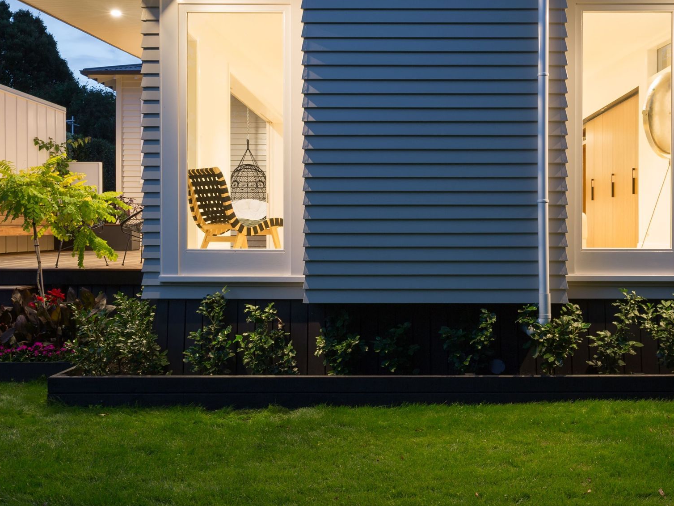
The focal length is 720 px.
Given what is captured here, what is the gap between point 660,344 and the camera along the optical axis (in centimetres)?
460

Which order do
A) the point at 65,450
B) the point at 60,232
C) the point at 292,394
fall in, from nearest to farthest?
the point at 65,450 < the point at 292,394 < the point at 60,232

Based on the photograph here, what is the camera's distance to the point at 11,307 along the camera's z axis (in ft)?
18.7

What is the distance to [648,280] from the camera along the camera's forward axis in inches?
190

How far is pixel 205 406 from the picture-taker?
175 inches

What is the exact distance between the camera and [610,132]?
7.94 meters

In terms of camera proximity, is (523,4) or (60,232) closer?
(523,4)

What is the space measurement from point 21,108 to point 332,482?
29.8 ft

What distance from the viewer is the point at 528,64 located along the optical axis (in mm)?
4532

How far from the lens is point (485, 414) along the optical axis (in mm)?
4116

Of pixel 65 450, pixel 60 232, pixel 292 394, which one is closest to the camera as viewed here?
pixel 65 450

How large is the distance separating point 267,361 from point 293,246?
81cm

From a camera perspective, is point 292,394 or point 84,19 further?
point 84,19

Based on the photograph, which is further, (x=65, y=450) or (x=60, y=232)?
(x=60, y=232)

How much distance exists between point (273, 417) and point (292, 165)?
1.78 m

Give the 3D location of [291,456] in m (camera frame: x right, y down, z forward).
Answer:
(-0.21, 0.98, 3.50)

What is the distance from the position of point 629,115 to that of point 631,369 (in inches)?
139

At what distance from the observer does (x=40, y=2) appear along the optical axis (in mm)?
5798

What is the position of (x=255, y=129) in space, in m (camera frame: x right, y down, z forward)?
(-1.17, -1.81, 10.58)

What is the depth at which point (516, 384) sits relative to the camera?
14.4ft

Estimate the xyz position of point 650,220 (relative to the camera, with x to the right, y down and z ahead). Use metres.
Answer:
(2.91, -0.30, 6.50)

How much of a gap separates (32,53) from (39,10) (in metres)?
28.8

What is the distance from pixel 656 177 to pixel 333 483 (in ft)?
15.8
